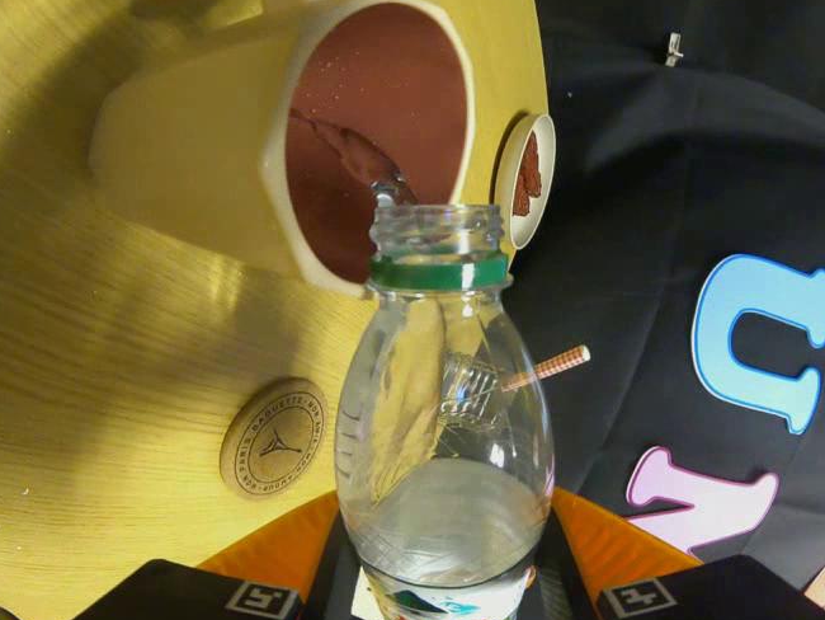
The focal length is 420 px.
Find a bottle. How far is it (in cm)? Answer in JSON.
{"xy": [443, 438], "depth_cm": 8.7}
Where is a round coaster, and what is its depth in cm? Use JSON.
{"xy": [273, 436], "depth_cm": 25.2}
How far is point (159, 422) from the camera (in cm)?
16.5
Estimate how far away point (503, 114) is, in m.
0.43
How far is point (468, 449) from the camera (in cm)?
8.8
